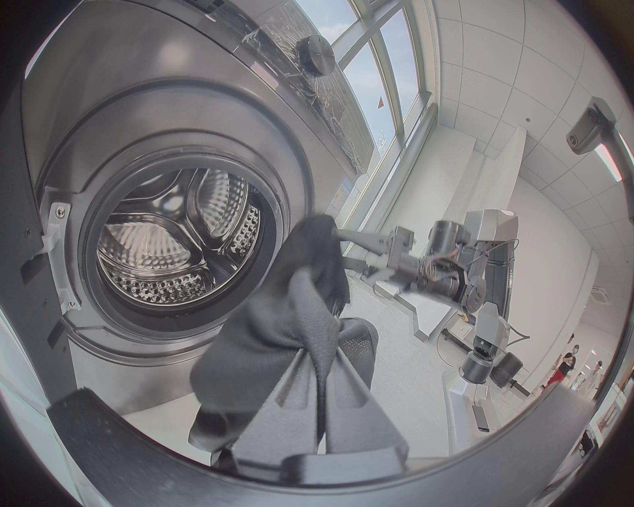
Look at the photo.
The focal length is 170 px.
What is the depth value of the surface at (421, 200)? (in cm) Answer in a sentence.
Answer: From where the picture was taken, the surface at (421, 200) is about 205.1 centimetres away.
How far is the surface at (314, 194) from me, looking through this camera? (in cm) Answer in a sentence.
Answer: The z-distance from the camera to the surface at (314, 194) is 32.5 centimetres.
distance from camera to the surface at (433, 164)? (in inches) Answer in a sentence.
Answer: The camera sees the surface at (433, 164) at a depth of 76.3 inches.
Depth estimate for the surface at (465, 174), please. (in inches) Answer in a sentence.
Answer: The surface at (465, 174) lies at roughly 69.9 inches from the camera.
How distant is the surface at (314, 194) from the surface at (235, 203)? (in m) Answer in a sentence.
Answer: Measured in 3D, the distance from the surface at (235, 203) to the surface at (314, 194) is 0.348 metres.
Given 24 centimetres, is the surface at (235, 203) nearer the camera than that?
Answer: No.
